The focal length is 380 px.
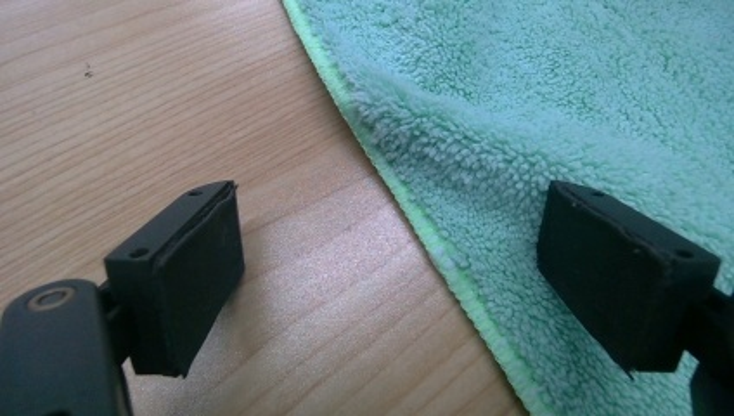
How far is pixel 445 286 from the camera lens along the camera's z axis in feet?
0.317

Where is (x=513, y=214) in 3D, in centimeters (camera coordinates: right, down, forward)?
(3.8, 0.1, 9.8)

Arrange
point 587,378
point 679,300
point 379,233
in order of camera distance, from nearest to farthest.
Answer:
point 679,300 → point 587,378 → point 379,233

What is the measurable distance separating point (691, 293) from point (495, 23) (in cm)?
10.9

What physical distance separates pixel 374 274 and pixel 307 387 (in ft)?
0.105

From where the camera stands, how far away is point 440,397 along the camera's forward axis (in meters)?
0.090

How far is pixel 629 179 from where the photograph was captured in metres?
0.103

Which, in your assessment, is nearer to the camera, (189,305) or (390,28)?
(189,305)

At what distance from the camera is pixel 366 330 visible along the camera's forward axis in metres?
0.096

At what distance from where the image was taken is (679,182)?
0.104 m

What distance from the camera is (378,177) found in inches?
4.20

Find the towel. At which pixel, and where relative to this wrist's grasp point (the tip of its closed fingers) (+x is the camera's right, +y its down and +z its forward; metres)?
[537, 104], offset (0.044, -0.034, 0.006)

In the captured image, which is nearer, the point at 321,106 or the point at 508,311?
the point at 508,311

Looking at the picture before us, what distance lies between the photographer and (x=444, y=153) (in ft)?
0.334

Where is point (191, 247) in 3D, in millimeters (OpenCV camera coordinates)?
(-33, 7, 71)

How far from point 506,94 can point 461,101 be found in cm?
1.7

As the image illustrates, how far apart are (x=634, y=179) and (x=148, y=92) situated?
5.97 inches

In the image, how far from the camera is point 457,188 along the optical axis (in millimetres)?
102
